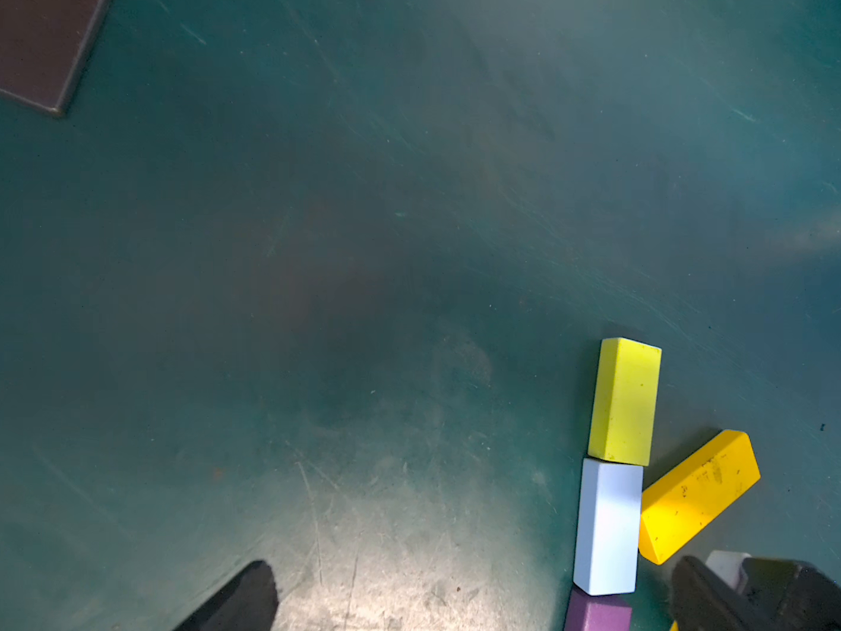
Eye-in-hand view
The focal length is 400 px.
- Which of the light-blue block at (612, 480) and the slanted orange-yellow block at (702, 485) is closer to the fingertips? Answer in a sentence.
- Comparing distances from the fingertips to the slanted orange-yellow block at (702, 485) and to the light-blue block at (612, 480), the shorter one belongs to the light-blue block.
- Distance from the end of the fingers to the dark metal plate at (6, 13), please. Reply in plain English.
- Distance from the fingertips to the dark metal plate: 22 cm.
